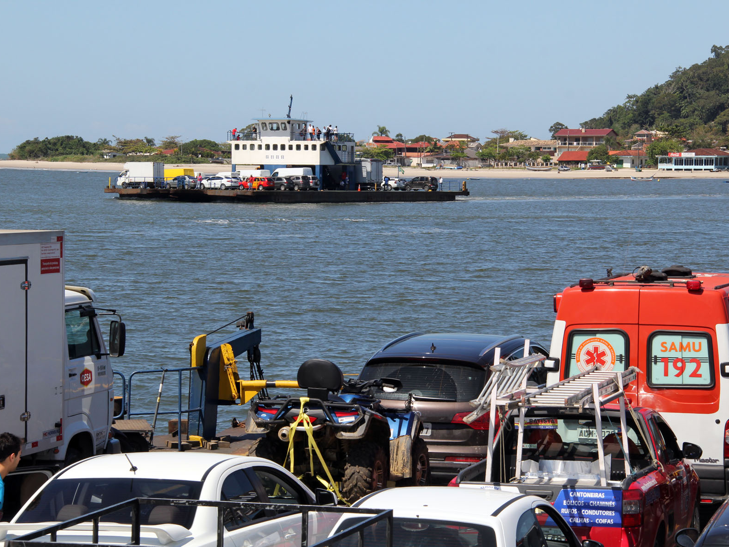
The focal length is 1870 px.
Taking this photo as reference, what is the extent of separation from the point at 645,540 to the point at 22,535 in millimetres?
5142

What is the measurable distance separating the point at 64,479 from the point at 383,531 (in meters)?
3.22

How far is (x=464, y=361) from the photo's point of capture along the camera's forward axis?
17764 mm

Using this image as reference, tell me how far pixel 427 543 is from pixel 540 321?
4289cm

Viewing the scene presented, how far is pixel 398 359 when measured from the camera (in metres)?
18.3

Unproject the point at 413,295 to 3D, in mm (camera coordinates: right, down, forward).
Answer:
(1655, 754, 62998)

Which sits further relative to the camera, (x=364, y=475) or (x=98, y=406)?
(x=98, y=406)

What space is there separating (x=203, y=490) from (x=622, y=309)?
25.5ft

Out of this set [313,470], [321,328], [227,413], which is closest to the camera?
[313,470]

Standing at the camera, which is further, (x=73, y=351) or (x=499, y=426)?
(x=73, y=351)

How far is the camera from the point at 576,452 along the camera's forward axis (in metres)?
13.8

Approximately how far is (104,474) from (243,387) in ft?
34.0

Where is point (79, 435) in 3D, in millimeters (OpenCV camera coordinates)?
(-2762, 1567, 18082)

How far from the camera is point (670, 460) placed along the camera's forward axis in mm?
14122

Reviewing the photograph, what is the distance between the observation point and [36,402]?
16129mm

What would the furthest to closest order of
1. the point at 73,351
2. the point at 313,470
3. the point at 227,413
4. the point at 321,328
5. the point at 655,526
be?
1. the point at 321,328
2. the point at 227,413
3. the point at 73,351
4. the point at 313,470
5. the point at 655,526

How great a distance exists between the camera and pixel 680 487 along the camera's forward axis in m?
13.7

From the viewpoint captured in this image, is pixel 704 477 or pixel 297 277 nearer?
pixel 704 477

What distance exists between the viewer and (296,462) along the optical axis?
15.5m

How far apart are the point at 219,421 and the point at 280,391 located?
1706mm

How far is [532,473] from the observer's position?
13.6m

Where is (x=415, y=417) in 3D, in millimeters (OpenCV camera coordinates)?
(456, 1282, 16578)

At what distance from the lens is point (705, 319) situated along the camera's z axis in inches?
659
